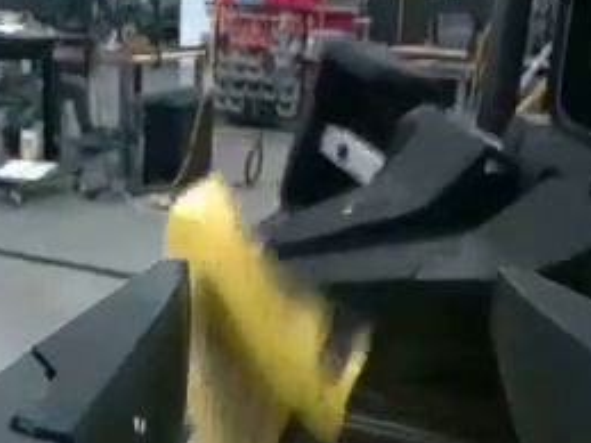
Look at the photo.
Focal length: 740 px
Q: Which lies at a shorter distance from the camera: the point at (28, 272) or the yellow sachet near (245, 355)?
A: The yellow sachet near (245, 355)
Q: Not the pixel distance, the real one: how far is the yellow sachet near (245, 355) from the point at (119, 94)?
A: 476 centimetres
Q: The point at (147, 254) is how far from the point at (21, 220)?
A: 85 centimetres
